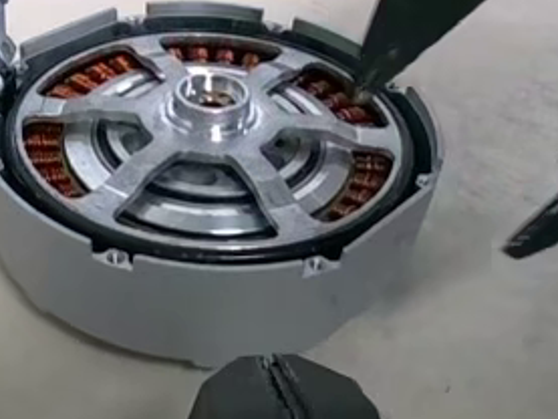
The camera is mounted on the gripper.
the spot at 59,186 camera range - 5.9 in.
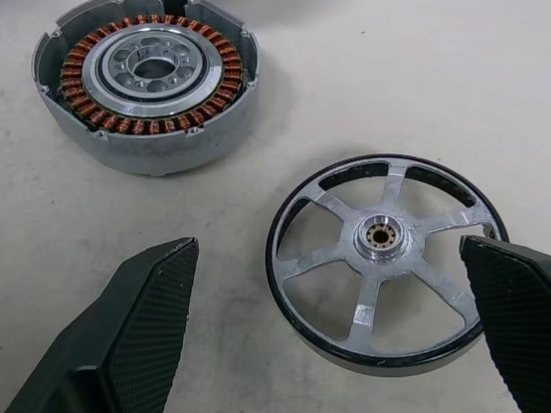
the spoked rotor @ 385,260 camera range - 5.2 in.
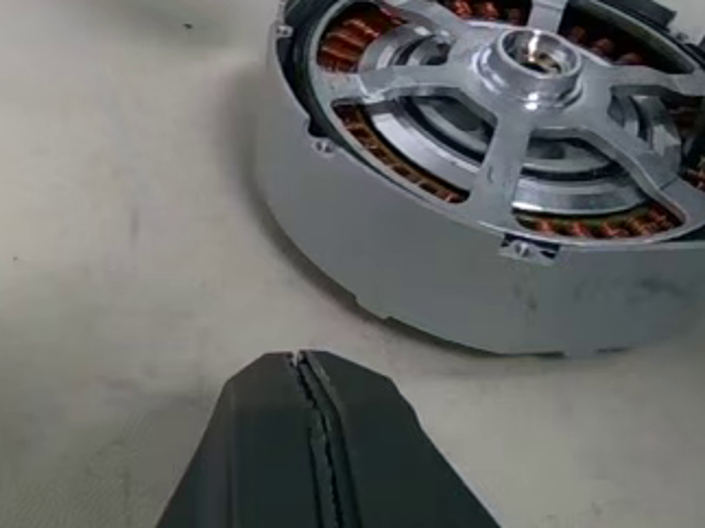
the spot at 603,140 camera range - 6.0 in.
